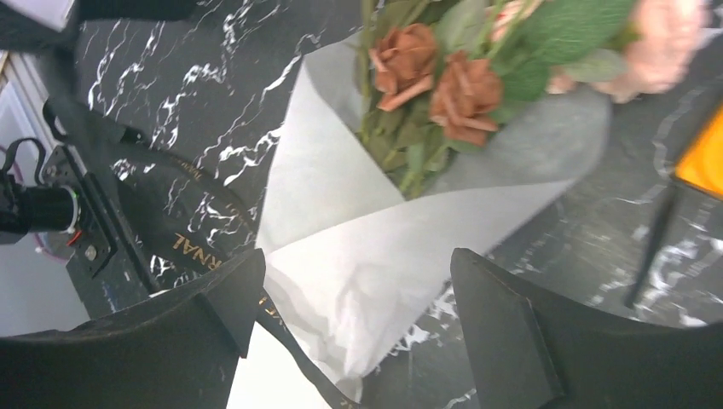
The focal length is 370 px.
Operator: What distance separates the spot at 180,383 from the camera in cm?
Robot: 8.0 centimeters
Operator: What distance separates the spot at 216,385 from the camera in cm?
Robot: 10.0 centimeters
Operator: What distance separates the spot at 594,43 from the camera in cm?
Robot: 18.7 centimeters
